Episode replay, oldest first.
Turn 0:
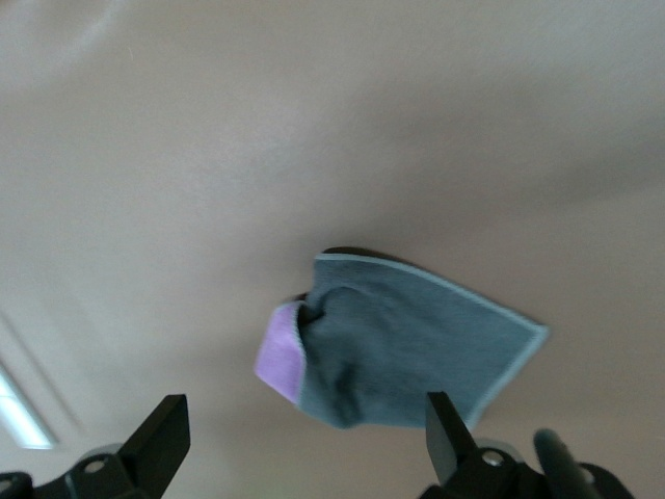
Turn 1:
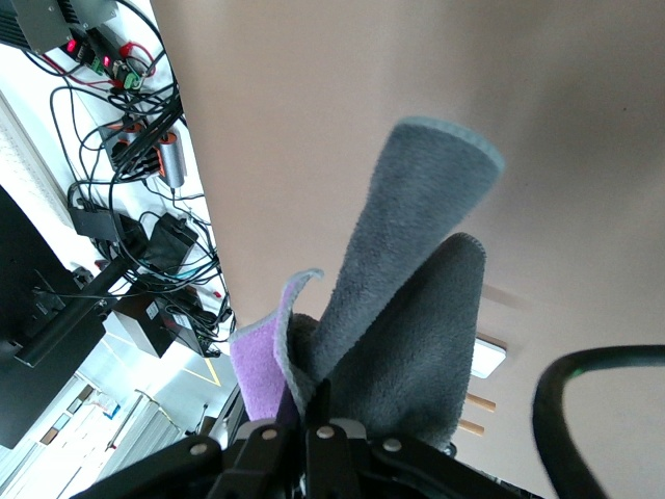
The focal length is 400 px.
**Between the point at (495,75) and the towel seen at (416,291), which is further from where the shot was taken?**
the point at (495,75)

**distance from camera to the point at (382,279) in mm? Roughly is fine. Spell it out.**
one hundred fifty-six millimetres

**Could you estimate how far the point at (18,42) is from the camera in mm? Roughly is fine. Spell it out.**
four hundred ninety-three millimetres

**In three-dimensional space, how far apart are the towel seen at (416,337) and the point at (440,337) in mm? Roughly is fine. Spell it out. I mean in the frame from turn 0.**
twenty millimetres

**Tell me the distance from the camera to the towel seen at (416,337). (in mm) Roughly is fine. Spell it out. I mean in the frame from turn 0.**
three hundred thirty-four millimetres

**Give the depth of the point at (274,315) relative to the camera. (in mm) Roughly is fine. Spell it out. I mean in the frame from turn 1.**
one hundred seventy-four millimetres

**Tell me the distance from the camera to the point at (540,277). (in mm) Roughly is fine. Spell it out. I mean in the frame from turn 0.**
two hundred seventy-nine millimetres

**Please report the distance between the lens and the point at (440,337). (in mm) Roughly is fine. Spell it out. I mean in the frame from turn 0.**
three hundred twenty-six millimetres

